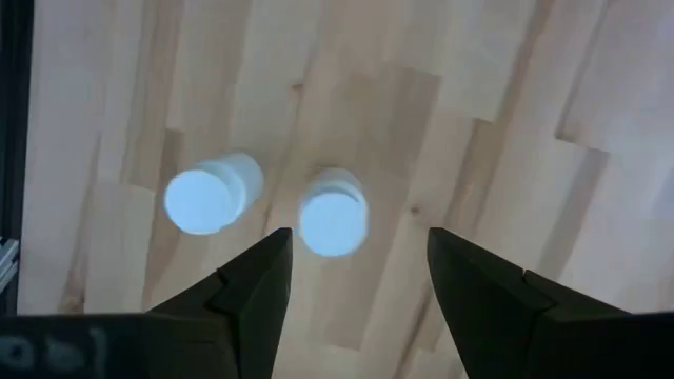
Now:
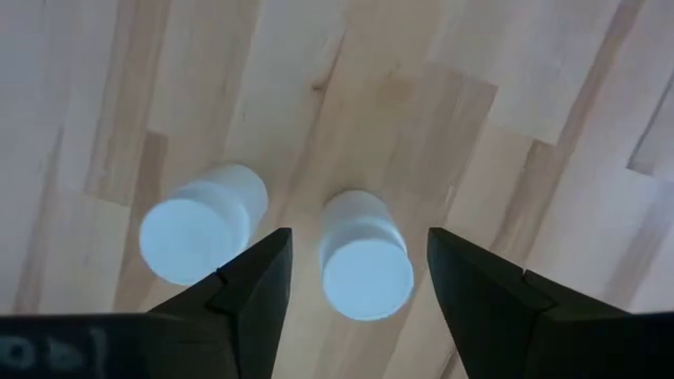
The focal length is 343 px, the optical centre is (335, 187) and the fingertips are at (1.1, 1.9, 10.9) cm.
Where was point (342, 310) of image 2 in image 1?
[316, 249]
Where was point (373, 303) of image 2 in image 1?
[338, 242]
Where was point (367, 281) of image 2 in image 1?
[333, 226]
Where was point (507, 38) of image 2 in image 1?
[446, 37]
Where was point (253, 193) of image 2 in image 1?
[251, 175]
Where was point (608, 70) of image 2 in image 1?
[530, 58]
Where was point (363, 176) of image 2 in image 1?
[339, 156]
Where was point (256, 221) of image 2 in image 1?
[254, 199]
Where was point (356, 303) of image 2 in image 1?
[325, 243]
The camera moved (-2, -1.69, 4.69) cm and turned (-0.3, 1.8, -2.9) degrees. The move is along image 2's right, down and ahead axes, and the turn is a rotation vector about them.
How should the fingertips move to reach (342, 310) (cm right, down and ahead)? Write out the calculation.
In image 1: (316, 249)
Lens distortion: small
Corrected for the turn = (316, 249) rotated by (0.3, -1.8, 2.9) degrees = (302, 246)
Disparity in y = 246 − 310 = -64 px
Pixels from centre = 246 − 187 = 59 px
Depth = (focal length × move down − pixels from centre × move ahead) ÷ disparity = (343 × (-1.69) − 59 × 4.69) ÷ (-64) = (-579.67 − 276.71) ÷ (-64) = -856.38 ÷ (-64) = 13.4 cm
Right of the camera = (x − centre x) × depth ÷ focal length = (342 − 335) × 13.4 ÷ 343 = 0.3 cm
Down from the camera = (y − centre y) × depth ÷ focal length = (310 − 187) × 13.4 ÷ 343 = 4.8 cm
From the fingertips = (right, down, depth) − fingertips = (0.3, 4.8, 13.4) − (1.1, 1.9, 10.9) = (-0.8, 2.9, 2.5) cm
Between the fingers? no
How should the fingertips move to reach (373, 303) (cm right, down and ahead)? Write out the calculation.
In image 1: (338, 242)
Lens distortion: small
Corrected for the turn = (338, 242) rotated by (0.3, -1.8, 2.9) degrees = (324, 240)
Disparity in y = 240 − 303 = -63 px
Pixels from centre = 240 − 187 = 53 px
Depth = (focal length × move down − pixels from centre × move ahead) ÷ disparity = (343 × (-1.69) − 53 × 4.69) ÷ (-63) = (-579.67 − 248.57) ÷ (-63) = -828.24 ÷ (-63) = 13.1 cm
Right of the camera = (x − centre x) × depth ÷ focal length = (373 − 335) × 13.1 ÷ 343 = 1.5 cm
Down from the camera = (y − centre y) × depth ÷ focal length = (303 − 187) × 13.1 ÷ 343 = 4.4 cm
From the fingertips = (right, down, depth) − fingertips = (1.5, 4.4, 13.1) − (1.1, 1.9, 10.9) = (0.4, 2.5, 2.2) cm
Between the fingers? no
